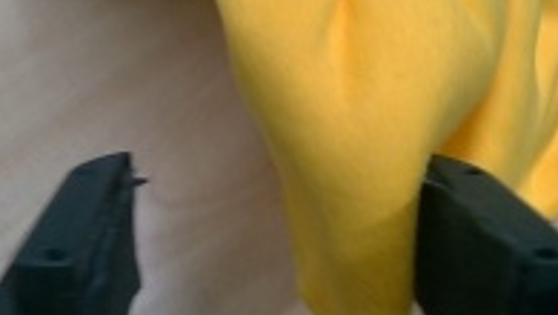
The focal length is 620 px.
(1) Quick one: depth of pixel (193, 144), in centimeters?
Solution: Approximately 16.1 centimeters.
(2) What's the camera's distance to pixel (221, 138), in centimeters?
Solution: Estimated at 16.4 centimeters.
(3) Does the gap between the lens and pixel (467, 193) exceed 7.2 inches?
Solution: no
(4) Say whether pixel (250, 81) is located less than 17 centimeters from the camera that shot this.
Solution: yes
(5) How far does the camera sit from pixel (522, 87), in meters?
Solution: Maybe 0.117 meters.
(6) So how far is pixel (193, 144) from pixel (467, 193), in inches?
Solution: 3.5 inches
